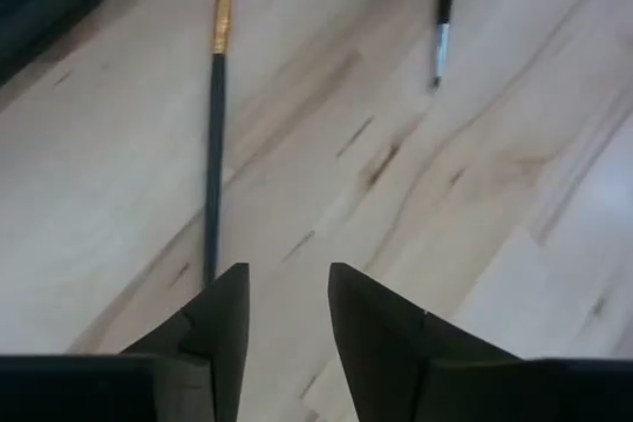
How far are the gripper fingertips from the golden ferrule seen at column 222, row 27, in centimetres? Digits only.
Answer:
13.0
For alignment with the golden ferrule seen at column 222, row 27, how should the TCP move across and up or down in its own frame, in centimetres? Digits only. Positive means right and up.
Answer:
-2.9, 7.7
